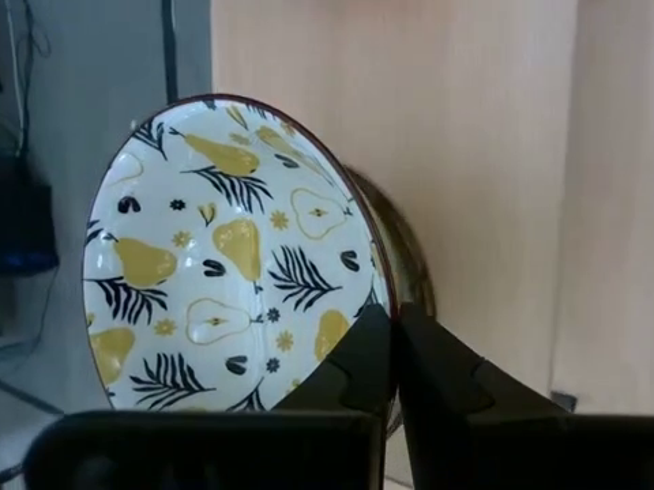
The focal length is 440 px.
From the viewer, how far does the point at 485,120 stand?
0.588 ft

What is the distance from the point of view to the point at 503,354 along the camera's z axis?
7.21 inches

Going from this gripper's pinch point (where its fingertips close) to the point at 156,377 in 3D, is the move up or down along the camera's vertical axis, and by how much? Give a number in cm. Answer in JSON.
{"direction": "down", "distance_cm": 2.6}

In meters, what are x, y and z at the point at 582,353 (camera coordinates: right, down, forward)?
(0.180, 0.076, 0.298)

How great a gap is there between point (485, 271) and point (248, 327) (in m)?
0.10

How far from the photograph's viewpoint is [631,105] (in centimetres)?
26.8

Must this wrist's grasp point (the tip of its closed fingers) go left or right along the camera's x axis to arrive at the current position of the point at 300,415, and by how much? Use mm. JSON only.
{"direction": "left", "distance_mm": 18}

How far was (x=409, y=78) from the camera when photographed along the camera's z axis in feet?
0.65

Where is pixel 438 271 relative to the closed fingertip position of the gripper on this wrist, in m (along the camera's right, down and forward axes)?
(0.034, -0.008, 0.088)

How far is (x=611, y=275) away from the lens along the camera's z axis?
28.3 cm

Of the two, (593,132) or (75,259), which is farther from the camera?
(75,259)

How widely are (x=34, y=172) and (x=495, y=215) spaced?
273.4cm

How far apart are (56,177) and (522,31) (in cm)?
252.9

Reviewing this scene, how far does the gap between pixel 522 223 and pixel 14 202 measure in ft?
8.66

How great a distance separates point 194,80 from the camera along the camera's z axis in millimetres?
1619

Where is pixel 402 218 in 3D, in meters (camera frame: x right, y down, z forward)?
(0.036, -0.012, 0.204)

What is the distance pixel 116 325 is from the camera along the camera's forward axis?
15.7cm

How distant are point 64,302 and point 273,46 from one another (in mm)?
2494

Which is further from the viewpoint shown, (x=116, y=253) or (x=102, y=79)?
(x=102, y=79)

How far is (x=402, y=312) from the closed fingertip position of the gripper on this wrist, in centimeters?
1.3

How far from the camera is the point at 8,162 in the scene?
2445 mm

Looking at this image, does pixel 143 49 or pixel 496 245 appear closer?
pixel 496 245

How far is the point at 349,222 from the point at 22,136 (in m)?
2.84

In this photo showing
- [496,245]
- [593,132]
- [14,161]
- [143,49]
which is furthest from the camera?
[14,161]

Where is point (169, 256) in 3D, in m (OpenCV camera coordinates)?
(-0.057, 0.004, 0.163)

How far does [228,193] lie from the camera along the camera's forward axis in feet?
0.50

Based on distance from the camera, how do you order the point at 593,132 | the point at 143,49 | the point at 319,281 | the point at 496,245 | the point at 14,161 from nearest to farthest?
the point at 319,281, the point at 496,245, the point at 593,132, the point at 143,49, the point at 14,161
